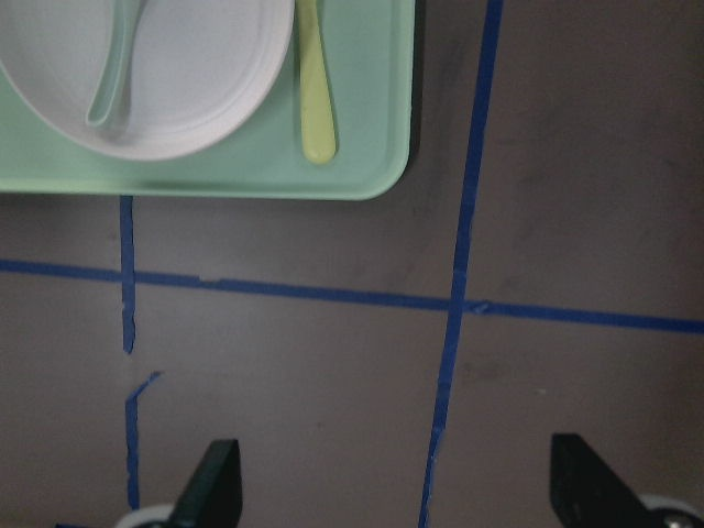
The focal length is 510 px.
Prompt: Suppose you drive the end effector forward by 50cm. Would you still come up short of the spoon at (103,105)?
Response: nope

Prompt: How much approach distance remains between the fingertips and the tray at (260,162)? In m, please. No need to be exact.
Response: about 0.20m

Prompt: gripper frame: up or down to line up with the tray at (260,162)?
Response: up

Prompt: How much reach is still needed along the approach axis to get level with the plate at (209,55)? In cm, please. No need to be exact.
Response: about 19cm

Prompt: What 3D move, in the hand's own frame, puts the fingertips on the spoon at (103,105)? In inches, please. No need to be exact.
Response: 7in left, 6in up, 8in forward

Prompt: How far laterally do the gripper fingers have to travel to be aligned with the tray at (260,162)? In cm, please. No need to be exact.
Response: 8cm left

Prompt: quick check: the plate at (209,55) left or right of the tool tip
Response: left

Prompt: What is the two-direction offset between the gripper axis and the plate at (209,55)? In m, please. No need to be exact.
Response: 0.11m left, 0.18m up

